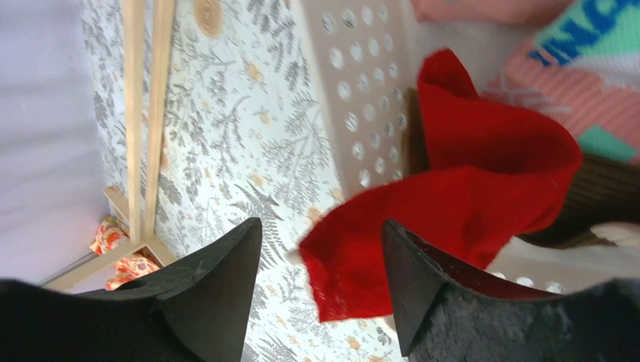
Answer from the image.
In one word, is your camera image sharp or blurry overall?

Blurry

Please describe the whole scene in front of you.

A red piece of fabric hangs over the perforated side of a white basket that holds other cloth items, including a colourful one with lettering. The basket sits on a pale surface with a floral or leafy pattern, and there are light wooden strips and an orange patterned item off to the left. Two dark gripper fingers reach in from the bottom of the view.

How far is the point at x=600, y=195 laterally from where the fingertips are, in inches? Roughly is fine. Answer in JSON. Positive means right.

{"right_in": 5}

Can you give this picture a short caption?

Red cloth draped over a white basket's edge

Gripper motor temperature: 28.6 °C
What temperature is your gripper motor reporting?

My gripper motor is reporting 28.6 °C.

